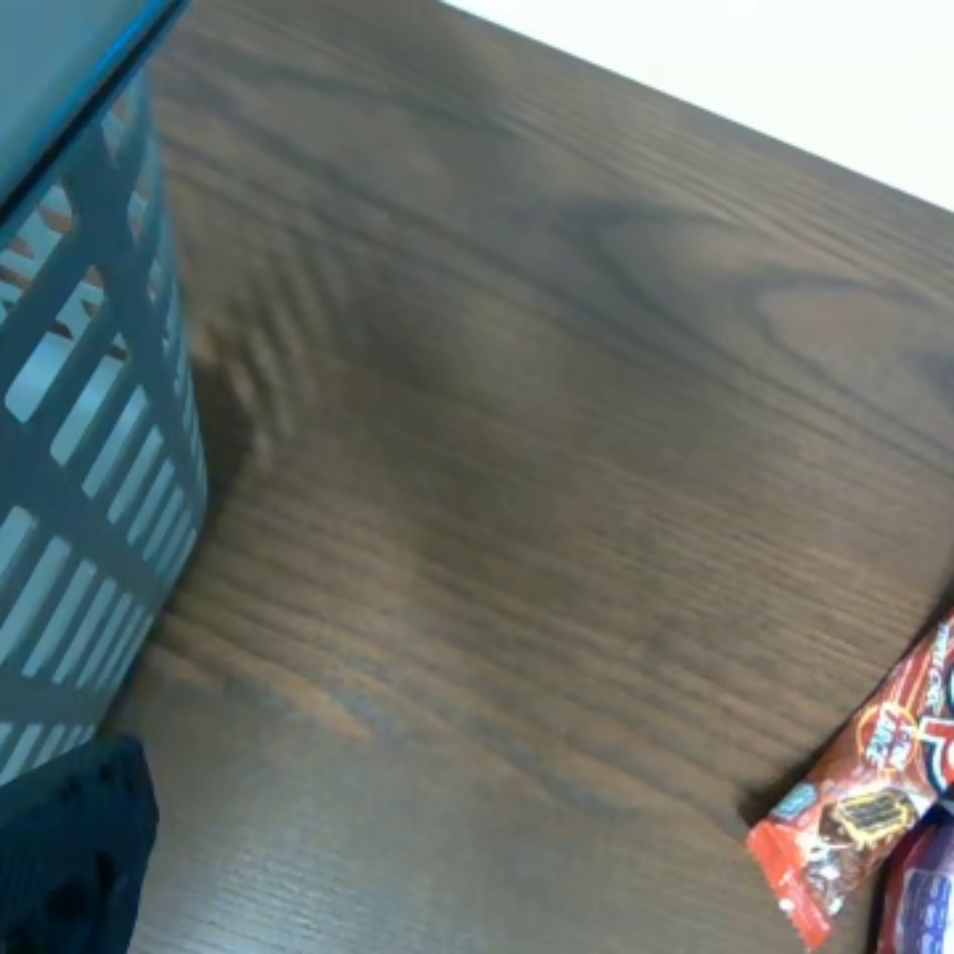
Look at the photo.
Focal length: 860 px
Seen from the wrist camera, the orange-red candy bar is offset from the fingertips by 14.3cm to the right.
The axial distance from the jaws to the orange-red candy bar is 19.5cm.
